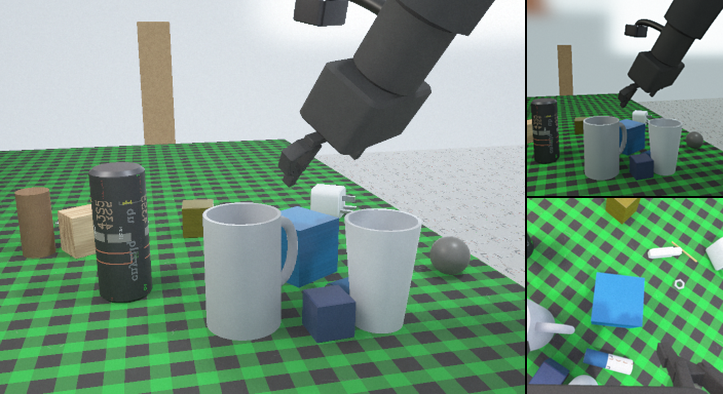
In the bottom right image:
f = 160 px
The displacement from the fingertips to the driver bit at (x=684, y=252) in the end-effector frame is 6.0 inches right, 1.8 inches up and 8.1 inches forward.
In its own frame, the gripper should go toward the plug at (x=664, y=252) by 4.3 inches right and 1.9 inches up.
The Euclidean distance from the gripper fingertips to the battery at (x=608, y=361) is 4.6 inches.
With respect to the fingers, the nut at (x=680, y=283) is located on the right.
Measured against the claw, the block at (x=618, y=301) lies right.
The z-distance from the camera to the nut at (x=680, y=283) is 11.0 inches.
